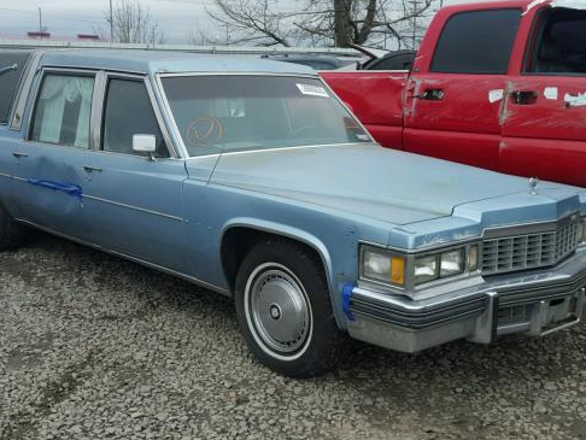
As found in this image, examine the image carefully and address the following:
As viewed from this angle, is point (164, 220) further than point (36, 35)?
No

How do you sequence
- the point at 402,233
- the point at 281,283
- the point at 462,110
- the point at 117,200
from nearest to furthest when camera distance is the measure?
the point at 402,233 < the point at 281,283 < the point at 117,200 < the point at 462,110

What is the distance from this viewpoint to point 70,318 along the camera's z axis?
4.56m

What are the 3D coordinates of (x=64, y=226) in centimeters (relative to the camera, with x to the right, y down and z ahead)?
(-164, 4, 507)

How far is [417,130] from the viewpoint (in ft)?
19.2

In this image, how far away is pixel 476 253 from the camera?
319cm

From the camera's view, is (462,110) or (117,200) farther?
(462,110)

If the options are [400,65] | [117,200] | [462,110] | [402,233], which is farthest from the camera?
[400,65]

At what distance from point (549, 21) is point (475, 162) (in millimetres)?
1170

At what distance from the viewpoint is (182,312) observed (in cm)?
467

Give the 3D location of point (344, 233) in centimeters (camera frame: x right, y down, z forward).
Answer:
(23, 6, 317)

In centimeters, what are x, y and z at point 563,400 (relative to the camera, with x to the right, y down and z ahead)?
(132, 88, 354)

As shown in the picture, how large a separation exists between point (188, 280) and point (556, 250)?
2.06 meters

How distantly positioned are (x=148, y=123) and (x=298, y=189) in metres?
1.28

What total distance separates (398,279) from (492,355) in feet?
4.38

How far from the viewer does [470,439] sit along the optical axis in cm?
318

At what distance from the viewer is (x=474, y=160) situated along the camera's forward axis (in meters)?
5.53

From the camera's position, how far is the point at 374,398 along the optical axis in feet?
11.6

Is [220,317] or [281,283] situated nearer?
[281,283]

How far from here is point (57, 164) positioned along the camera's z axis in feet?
16.3

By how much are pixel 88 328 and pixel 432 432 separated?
224 centimetres

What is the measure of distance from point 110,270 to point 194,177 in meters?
1.91

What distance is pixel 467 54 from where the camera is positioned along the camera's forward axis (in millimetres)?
5684
